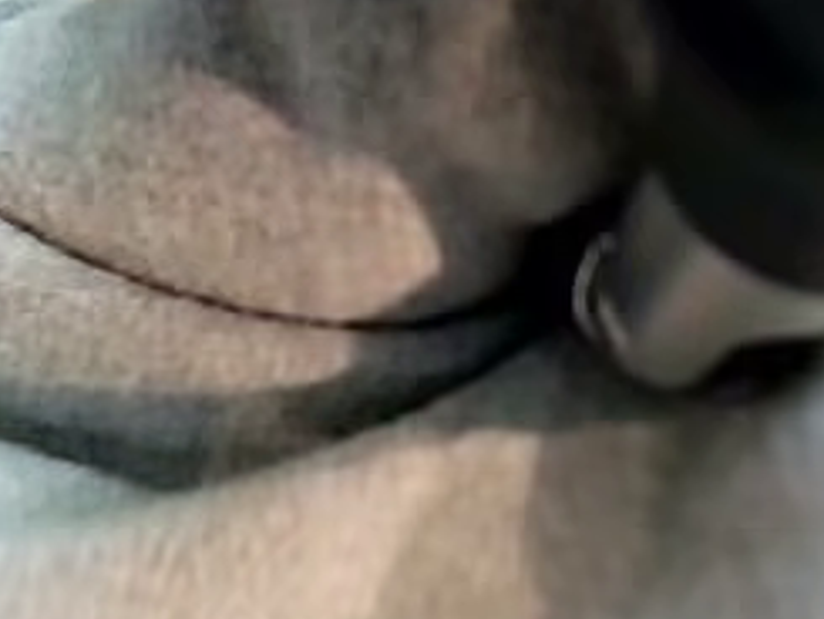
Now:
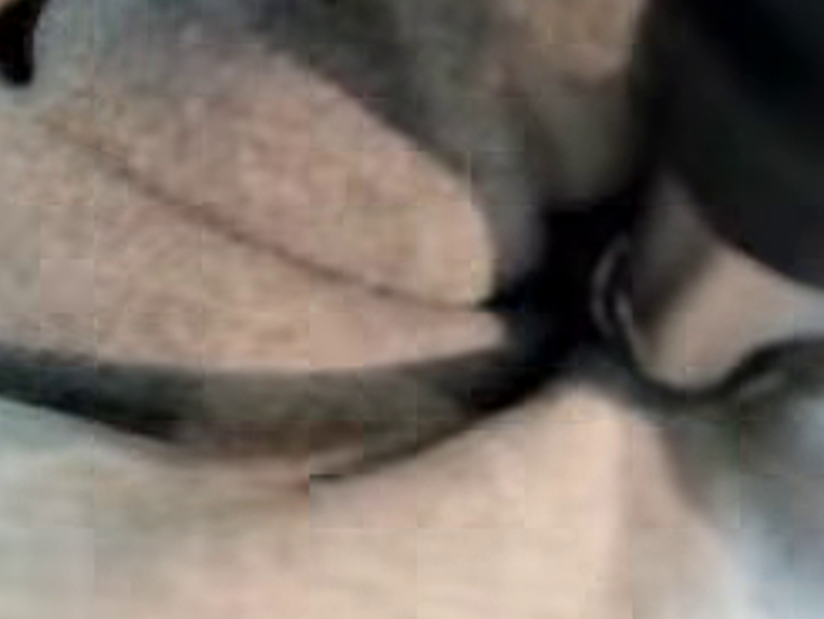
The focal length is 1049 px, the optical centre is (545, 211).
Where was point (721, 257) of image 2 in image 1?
moved
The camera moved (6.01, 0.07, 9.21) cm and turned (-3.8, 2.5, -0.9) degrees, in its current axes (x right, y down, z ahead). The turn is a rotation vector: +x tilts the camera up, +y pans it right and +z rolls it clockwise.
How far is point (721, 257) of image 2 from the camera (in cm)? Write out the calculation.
In image 1: it moved, so can't triangulate
Estimated depth ≈ 9.5 cm
